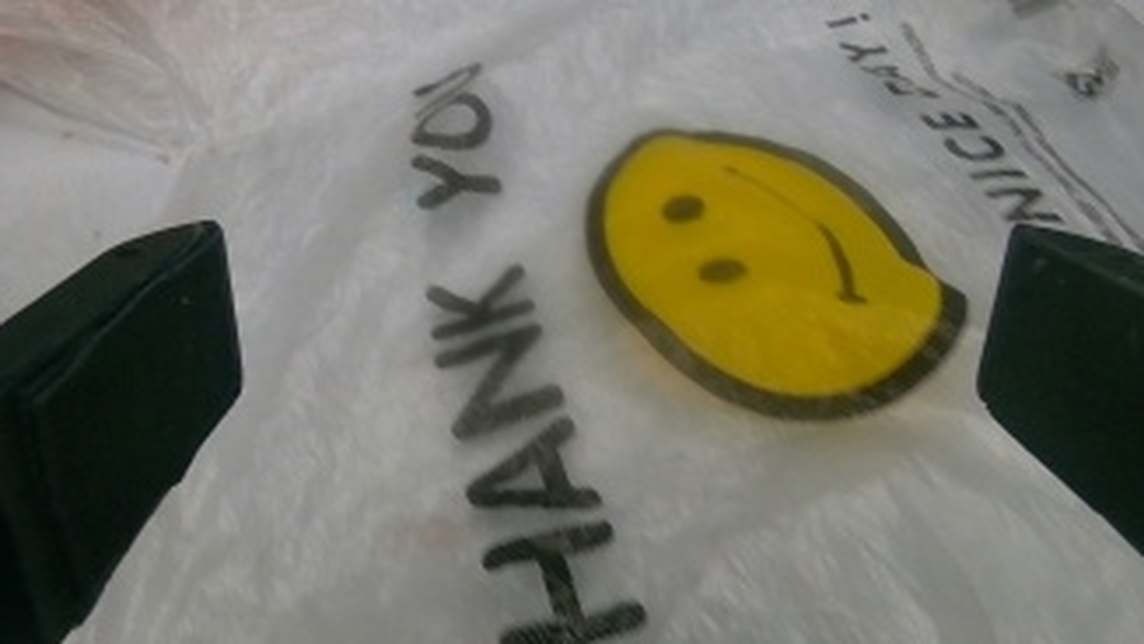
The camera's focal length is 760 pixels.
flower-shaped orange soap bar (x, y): can't see any flower-shaped orange soap bar
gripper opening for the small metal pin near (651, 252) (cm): not visible
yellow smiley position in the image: (764, 271)
